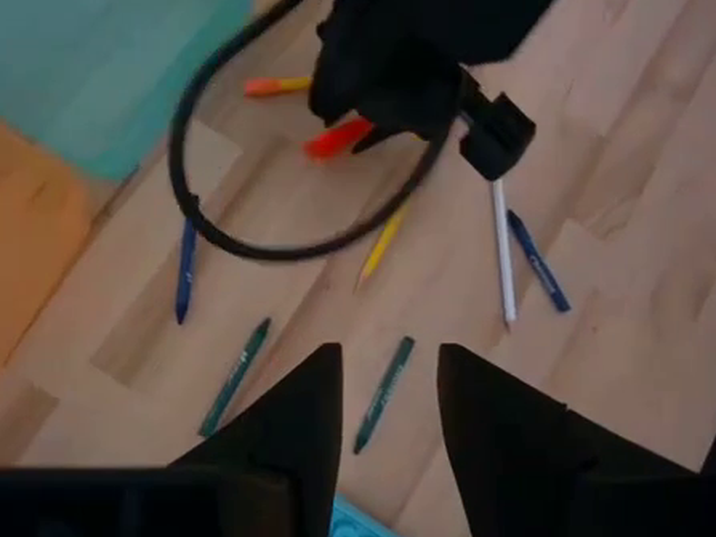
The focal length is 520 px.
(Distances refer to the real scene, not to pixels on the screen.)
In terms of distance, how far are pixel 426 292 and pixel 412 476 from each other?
131 millimetres

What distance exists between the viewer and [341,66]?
9.11 inches

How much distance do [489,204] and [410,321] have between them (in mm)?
110

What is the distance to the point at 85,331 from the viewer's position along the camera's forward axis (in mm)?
331

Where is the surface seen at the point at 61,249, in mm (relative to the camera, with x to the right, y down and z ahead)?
(-193, -13, 334)

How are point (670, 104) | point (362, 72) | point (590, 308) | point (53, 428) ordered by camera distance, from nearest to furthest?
point (362, 72)
point (53, 428)
point (590, 308)
point (670, 104)

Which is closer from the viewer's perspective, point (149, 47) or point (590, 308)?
point (149, 47)

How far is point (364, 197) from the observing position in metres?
0.38

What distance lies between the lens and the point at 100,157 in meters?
0.35

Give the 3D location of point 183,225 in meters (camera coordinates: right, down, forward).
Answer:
(-0.119, -0.029, 0.352)

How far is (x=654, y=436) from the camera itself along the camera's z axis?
1.325 ft

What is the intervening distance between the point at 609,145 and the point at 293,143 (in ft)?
0.85

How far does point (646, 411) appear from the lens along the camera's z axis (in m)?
0.41

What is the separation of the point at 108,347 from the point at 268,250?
122mm

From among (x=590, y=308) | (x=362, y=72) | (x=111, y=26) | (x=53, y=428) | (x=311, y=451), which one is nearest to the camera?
(x=311, y=451)

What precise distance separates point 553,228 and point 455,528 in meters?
0.24

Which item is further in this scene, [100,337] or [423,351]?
[423,351]

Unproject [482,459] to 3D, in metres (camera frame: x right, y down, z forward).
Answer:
(0.019, 0.029, 0.079)

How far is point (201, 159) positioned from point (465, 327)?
0.737ft

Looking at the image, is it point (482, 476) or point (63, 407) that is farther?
point (63, 407)

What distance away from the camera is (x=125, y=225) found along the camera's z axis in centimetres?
34.5

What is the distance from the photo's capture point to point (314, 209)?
0.37m

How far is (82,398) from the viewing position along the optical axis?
0.33m
